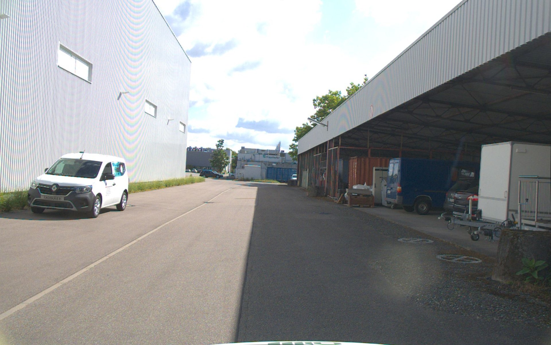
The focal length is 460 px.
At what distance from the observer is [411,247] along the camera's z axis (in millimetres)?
10265

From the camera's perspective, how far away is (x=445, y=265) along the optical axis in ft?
26.3

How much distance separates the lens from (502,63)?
1519 centimetres

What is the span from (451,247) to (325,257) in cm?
325

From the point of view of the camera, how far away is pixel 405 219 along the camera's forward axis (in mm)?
16525

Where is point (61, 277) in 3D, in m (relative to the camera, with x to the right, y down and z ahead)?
(-3.19, 1.49, 6.75)

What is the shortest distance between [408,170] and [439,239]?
820 centimetres

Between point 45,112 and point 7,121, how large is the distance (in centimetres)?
299

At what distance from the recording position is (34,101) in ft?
62.9

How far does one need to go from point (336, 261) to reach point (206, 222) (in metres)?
6.65

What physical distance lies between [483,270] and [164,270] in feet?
17.1

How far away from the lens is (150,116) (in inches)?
1545

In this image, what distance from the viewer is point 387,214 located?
18.5 metres

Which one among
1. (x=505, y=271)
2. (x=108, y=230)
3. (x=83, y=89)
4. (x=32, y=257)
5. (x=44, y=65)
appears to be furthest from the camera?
(x=83, y=89)

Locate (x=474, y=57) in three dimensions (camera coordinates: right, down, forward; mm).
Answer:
(4448, -2458, 10619)

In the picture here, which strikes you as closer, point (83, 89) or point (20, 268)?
point (20, 268)

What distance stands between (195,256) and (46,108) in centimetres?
1515

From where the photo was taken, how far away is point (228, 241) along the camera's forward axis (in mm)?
10413

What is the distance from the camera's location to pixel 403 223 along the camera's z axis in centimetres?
1513

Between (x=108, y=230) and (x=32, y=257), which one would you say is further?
(x=108, y=230)

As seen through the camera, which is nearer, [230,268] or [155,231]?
[230,268]

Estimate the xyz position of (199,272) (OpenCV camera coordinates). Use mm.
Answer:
(-1274, 1534, 7304)

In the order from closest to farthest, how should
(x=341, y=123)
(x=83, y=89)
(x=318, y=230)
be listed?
(x=318, y=230)
(x=83, y=89)
(x=341, y=123)
